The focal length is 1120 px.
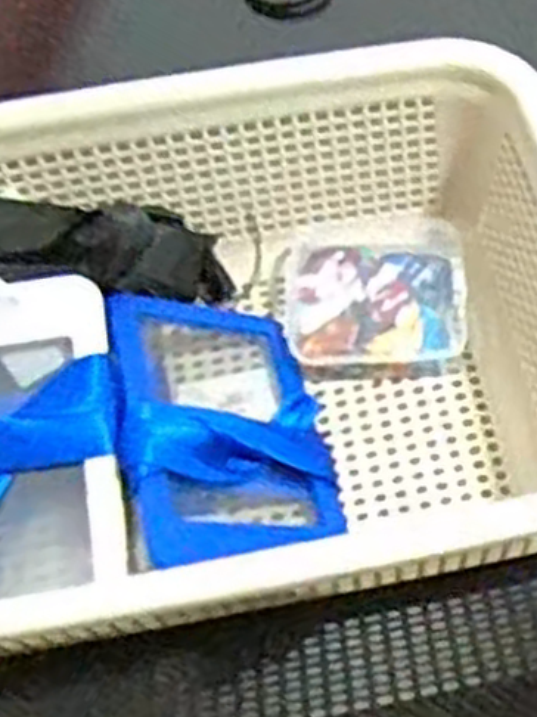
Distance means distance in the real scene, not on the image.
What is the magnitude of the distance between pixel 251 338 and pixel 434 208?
0.090 metres

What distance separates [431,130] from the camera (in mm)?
413

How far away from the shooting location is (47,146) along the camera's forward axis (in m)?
0.408

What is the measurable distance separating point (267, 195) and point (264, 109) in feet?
0.118

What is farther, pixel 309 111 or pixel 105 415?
pixel 309 111

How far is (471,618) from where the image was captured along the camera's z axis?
35.3cm

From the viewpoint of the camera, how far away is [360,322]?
15.84 inches

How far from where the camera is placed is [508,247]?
0.408m

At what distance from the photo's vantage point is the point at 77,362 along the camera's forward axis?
1.194 ft

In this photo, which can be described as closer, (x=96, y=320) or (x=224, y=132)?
(x=96, y=320)

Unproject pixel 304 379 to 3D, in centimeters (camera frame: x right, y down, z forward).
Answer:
(1.3, 0.7, 40.3)

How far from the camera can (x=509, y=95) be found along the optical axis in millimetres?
377

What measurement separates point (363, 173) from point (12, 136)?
128 mm

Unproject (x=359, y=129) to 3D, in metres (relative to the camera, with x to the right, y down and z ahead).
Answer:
(0.034, -0.086, 0.413)

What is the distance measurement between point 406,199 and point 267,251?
0.058m

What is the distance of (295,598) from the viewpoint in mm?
341

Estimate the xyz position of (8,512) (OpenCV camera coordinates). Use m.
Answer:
(-0.082, 0.049, 0.370)

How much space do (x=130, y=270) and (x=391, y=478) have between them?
11.4cm

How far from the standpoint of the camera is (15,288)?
0.367 meters

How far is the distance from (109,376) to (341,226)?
12.5 cm

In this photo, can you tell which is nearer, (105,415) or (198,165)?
(105,415)
